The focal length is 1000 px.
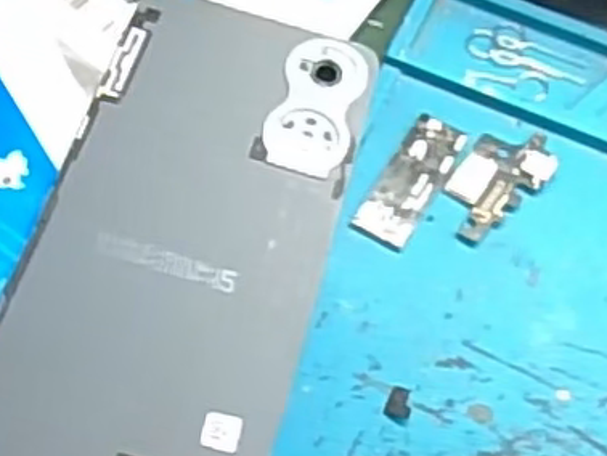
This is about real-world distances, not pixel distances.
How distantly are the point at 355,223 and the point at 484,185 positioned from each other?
0.128 ft

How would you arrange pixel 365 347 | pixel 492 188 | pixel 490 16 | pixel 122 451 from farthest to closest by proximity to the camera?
pixel 490 16 > pixel 492 188 > pixel 365 347 > pixel 122 451

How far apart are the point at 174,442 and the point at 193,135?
0.286ft

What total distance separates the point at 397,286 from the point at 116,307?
72mm

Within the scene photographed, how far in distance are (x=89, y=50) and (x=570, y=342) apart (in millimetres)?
153

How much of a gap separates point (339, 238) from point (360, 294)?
0.055 ft

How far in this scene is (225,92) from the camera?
0.28 metres

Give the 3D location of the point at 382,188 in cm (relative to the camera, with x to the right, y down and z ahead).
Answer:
(2.2, -1.1, 27.3)

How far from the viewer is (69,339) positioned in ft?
0.77

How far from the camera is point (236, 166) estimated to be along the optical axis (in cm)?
26.9

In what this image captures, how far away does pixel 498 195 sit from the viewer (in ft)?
0.91

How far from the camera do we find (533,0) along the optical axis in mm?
322

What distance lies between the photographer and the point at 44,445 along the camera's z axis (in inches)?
8.69

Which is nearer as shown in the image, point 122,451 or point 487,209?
point 122,451

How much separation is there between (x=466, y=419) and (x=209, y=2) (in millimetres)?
144

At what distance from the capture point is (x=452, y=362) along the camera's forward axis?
249 millimetres

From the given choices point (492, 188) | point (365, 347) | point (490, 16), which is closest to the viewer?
point (365, 347)

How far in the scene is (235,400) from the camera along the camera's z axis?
0.775 feet

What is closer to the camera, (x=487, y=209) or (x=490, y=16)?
(x=487, y=209)

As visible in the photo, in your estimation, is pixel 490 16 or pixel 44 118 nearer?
pixel 44 118

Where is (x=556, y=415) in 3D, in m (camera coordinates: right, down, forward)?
(0.063, 0.046, 0.244)

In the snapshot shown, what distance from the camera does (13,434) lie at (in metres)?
0.22

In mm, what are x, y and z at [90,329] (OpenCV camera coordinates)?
(-51, 25, 238)
